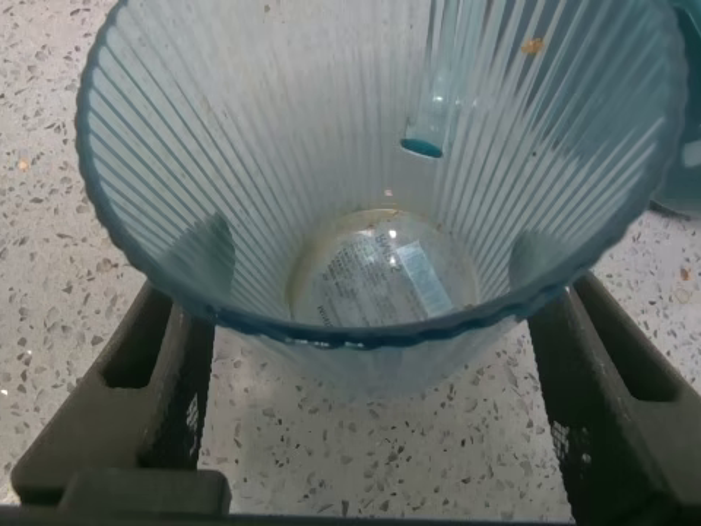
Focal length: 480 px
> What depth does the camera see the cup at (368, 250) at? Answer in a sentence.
The estimated depth of the cup at (368, 250) from the camera is 16.9 cm.
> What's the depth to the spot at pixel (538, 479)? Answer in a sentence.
The spot at pixel (538, 479) has a depth from the camera of 16.6 cm.
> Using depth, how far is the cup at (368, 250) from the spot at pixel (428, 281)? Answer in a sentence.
The distance of the cup at (368, 250) from the spot at pixel (428, 281) is about 2.3 cm.
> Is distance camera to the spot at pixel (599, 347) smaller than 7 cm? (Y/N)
N
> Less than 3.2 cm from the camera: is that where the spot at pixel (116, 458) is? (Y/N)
N
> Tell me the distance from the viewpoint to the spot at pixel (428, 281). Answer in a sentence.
The spot at pixel (428, 281) is at a depth of 16.5 cm.
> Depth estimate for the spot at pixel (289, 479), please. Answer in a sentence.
The spot at pixel (289, 479) sits 14.9 cm from the camera.
